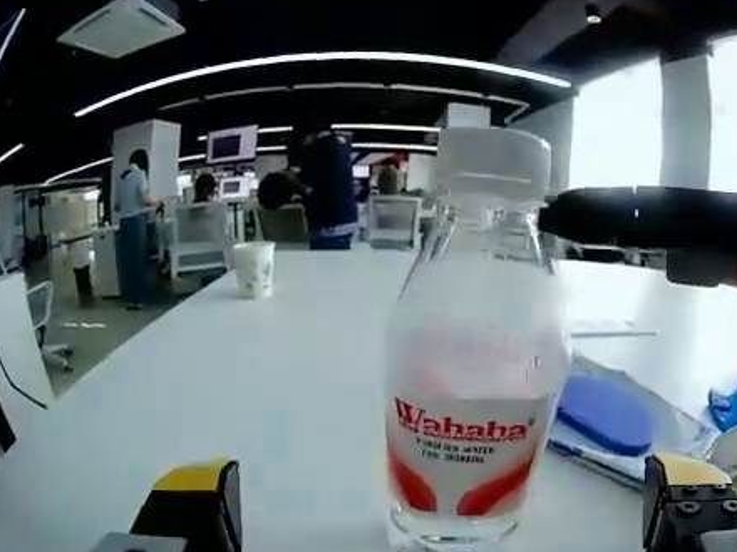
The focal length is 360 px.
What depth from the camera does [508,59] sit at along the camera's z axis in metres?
3.515

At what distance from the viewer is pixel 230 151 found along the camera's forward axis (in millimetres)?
3085

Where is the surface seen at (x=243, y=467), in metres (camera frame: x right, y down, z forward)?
(-0.085, 0.118, 0.193)

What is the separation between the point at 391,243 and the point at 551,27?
9.048ft

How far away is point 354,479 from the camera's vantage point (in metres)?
0.187

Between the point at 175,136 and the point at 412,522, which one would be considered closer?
the point at 412,522

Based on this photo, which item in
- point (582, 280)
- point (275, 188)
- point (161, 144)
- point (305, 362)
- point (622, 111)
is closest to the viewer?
point (305, 362)

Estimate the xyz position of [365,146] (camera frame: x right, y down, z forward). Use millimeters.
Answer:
(-93, -2071, 5415)

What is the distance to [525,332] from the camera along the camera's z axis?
8.1cm

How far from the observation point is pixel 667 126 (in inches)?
83.87

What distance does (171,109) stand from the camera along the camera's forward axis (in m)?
4.869

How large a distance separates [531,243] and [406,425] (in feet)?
0.199

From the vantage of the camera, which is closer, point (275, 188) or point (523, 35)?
point (275, 188)

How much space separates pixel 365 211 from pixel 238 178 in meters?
1.295

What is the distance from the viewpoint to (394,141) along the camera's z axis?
5.488m

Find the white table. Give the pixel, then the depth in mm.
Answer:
(280, 387), 294 mm

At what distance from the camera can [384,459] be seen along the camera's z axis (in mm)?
205

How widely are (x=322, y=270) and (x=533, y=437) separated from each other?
2.274 ft
